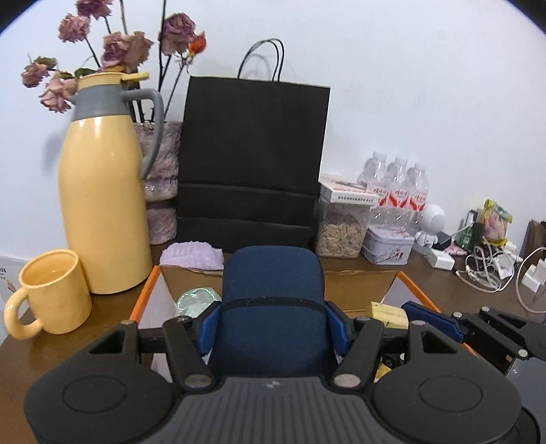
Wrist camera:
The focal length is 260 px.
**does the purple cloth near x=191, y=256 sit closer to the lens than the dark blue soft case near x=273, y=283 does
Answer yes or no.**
no

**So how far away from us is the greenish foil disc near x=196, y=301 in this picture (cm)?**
~24.4 centimeters

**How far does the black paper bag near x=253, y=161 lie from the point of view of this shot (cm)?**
~41.7 centimeters

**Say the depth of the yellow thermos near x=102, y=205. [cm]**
~26.6 centimeters

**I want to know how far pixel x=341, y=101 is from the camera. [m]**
~0.476 meters

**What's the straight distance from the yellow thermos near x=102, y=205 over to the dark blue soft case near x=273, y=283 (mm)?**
~263 millimeters

